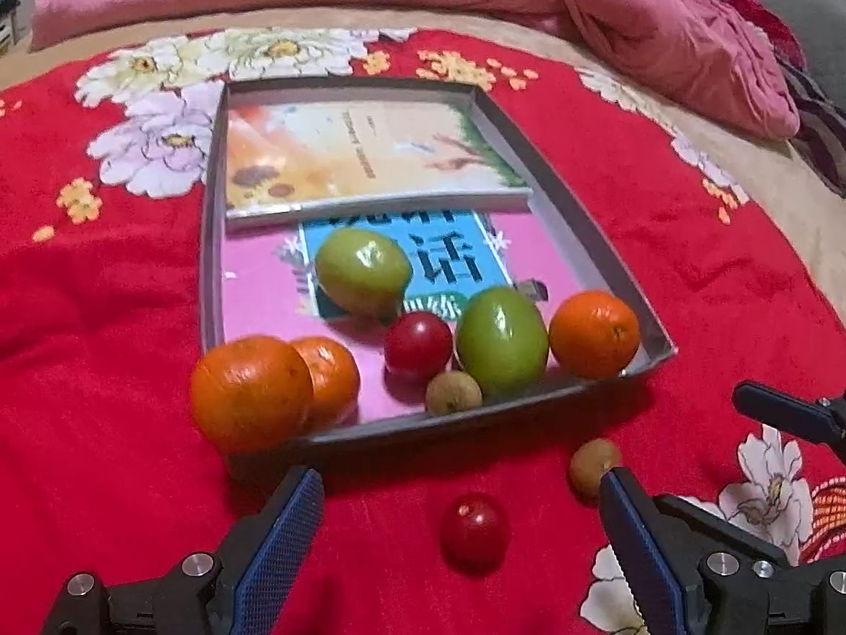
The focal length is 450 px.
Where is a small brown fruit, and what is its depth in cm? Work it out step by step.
Position in the image: (593, 465)
Endpoints: (575, 494), (609, 440)
Span in the image = √((609 - 575)² + (494 - 440)²) = 64 px
Real span ≈ 3.0 cm
Distance = focal length × real span / span in the image = 450 × 3.0 / 64 = 21.1 cm
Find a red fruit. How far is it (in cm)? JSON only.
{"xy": [475, 533], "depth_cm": 16.5}
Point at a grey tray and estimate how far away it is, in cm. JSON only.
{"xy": [613, 263], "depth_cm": 26.2}
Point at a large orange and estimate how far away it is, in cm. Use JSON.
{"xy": [251, 392], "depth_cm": 12.2}
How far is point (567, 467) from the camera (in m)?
0.209
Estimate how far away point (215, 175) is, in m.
0.223
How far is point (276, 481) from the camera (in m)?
0.165
